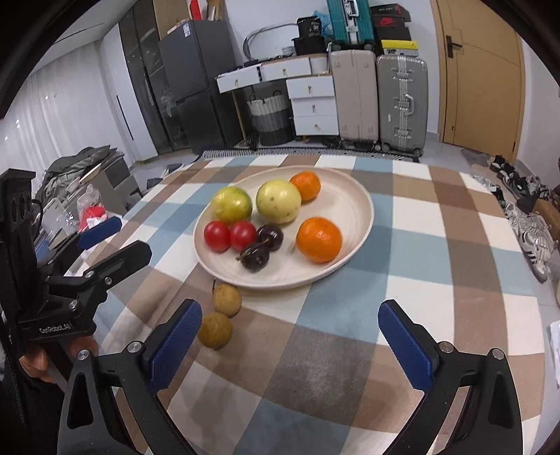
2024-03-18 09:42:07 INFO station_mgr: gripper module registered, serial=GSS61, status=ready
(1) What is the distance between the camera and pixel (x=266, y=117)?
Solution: 178.6 cm.
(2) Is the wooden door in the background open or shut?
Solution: It looks shut
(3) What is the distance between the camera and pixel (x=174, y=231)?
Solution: 31.9 cm.
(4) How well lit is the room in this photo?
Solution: The room is bright and evenly lit, with daylight coming through the curtain on the left.
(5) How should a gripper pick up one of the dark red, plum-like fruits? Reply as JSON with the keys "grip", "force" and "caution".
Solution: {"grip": "close the fingers around the widest part of the fruit", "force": "gentle", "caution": "avoid squeezing, as the skin may bruise or split"}
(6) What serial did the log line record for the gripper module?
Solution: GSS61
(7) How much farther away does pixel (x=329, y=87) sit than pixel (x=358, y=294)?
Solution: 120.8 cm.
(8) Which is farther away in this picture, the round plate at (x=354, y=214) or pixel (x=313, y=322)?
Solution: The round plate at (x=354, y=214).
